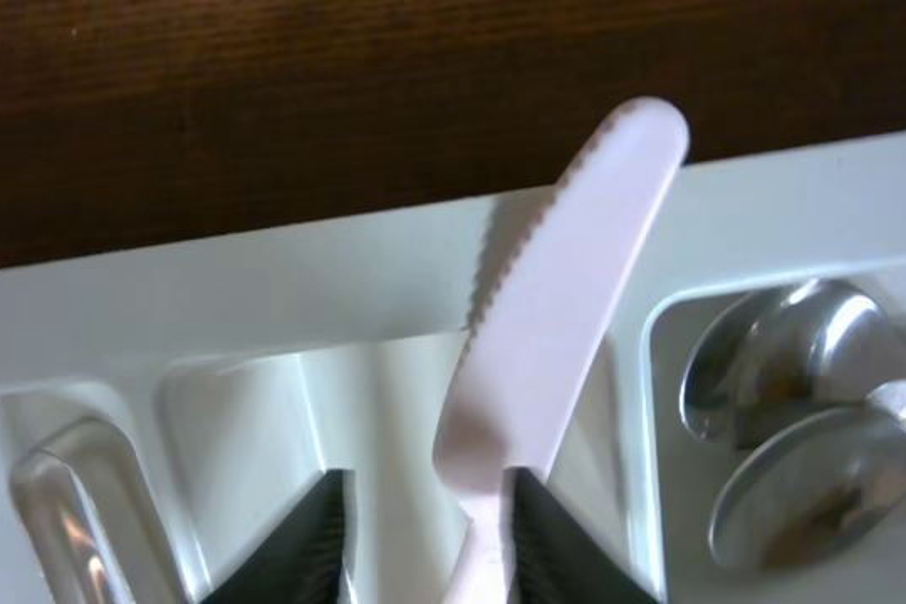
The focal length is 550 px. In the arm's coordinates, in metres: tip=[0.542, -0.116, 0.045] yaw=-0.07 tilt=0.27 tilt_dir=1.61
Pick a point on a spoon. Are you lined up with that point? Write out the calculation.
Spoon: pixel (821, 484)
Spot straight below the gripper: (434, 395)
Gap right in the image ≈ 0.093 m
Gap up in the image ≈ -0.016 m
Image right, in the arm's axes = (cos(yaw), sin(yaw)) = (cos(-0.07), sin(-0.07)) = (0.998, -0.070)
Image up, in the arm's axes = (-sin(yaw), cos(yaw)) = (0.070, 0.998)
Move = gap right × image right + gap up × image up = 0.093 × (0.998, -0.070) + (-0.016) × (0.070, 0.998) = (0.092, -0.022) m
Target = tip + move = (0.542, -0.116) + (0.092, -0.022) = (0.634, -0.138) m
Distance to move = √(0.092² + (-0.022)²) = 0.095 m
Lined up (within 0.02 m)? 0.095 ≥ 0.02, so no
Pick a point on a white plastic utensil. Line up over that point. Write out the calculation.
White plastic utensil: pixel (541, 321)
Spot straight below the gripper: (434, 395)
Gap right in the image ≈ 0.017 m
Gap up in the image ≈ 0.033 m
Image right, in the arm's axes = (cos(yaw), sin(yaw)) = (cos(-0.07), sin(-0.07)) = (0.998, -0.070)
Image up, in the arm's axes = (-sin(yaw), cos(yaw)) = (0.070, 0.998)
Move = gap right × image right + gap up × image up = 0.017 × (0.998, -0.070) + 0.033 × (0.070, 0.998) = (0.019, 0.032) m
Target = tip + move = (0.542, -0.116) + (0.019, 0.032) = (0.561, -0.084) m
Distance to move = √(0.019² + 0.032²) = 0.037 m
Lined up already (within 0.02 m)? 0.037 ≥ 0.02, so no
